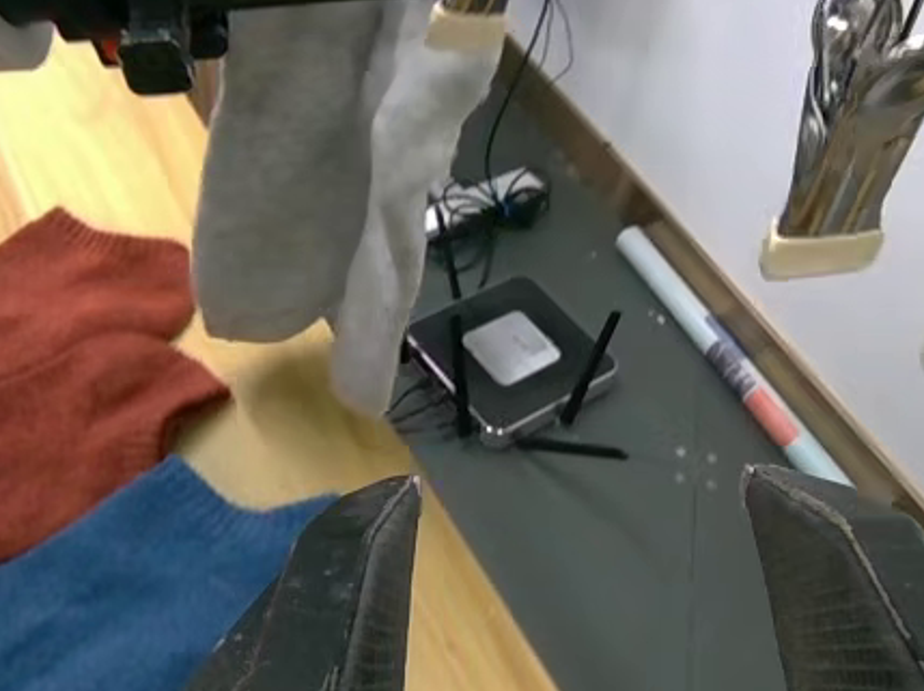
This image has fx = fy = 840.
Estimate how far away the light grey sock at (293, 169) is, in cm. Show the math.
Physical size: about 5.2 cm
Endpoints: (208, 154), (367, 182)
Apparent size = sqrt((367 - 208)^2 + (182 - 154)^2) = 161 px
Depth = focal length * physical size / apparent size = 840 * 5.2 / 161 = 27.1 cm
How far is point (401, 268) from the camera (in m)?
0.29
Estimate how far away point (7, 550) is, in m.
0.30
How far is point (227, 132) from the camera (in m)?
0.27
